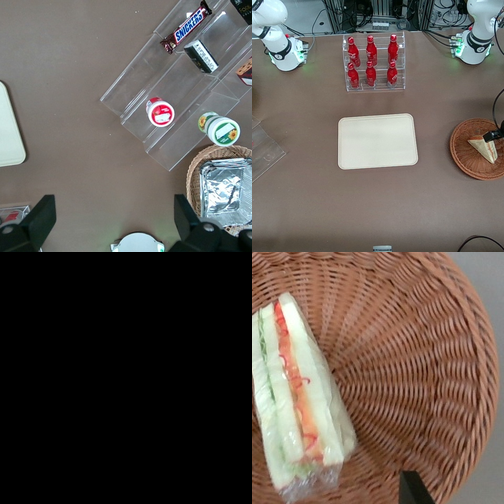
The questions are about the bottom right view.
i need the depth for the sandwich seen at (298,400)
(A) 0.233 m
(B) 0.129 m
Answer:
(A) 0.233 m
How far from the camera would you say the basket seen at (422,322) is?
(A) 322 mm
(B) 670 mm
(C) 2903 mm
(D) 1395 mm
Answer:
(A) 322 mm
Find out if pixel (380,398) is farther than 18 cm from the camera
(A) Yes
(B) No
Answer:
(A) Yes
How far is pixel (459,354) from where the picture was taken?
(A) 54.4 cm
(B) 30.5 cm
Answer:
(B) 30.5 cm
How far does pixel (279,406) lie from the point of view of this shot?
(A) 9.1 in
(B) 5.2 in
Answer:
(A) 9.1 in
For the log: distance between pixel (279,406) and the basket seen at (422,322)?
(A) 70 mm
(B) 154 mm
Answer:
(B) 154 mm
